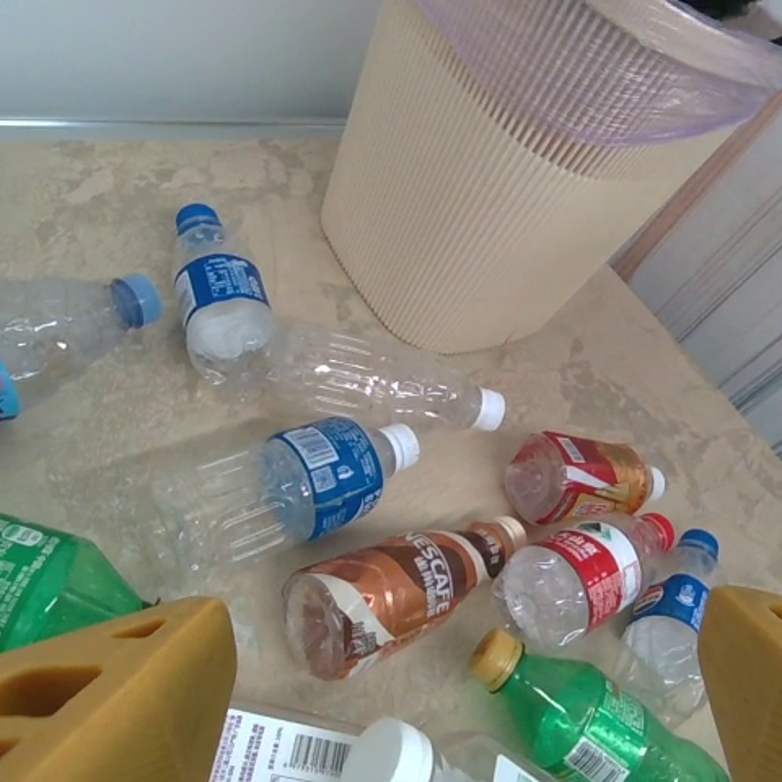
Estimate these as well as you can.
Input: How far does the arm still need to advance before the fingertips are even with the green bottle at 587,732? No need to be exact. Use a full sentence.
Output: To be level with the green bottle at 587,732, the gripper must still advance 15 centimetres.
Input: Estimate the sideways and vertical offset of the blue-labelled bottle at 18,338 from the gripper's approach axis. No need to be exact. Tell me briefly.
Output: The gripper should go 23 centimetres left and 5 centimetres down.
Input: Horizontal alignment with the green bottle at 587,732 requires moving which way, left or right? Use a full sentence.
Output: In this image, the green bottle at 587,732 sits on the gripper's right.
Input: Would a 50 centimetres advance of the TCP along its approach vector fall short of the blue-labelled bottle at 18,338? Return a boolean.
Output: false
